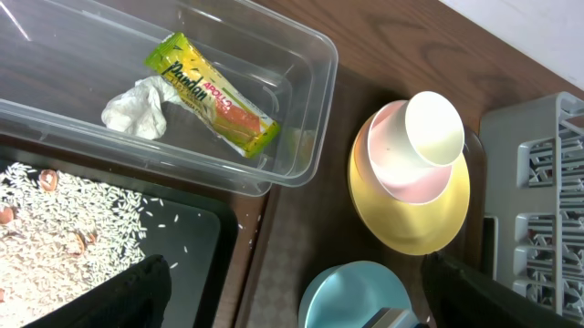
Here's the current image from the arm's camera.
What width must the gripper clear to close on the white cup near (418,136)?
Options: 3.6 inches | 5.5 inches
3.6 inches
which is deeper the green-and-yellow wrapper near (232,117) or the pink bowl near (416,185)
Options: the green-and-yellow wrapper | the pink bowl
the pink bowl
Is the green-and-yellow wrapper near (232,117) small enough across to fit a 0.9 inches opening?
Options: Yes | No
No
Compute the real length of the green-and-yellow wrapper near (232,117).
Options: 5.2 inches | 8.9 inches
5.2 inches
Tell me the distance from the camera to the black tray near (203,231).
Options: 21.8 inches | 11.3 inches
11.3 inches
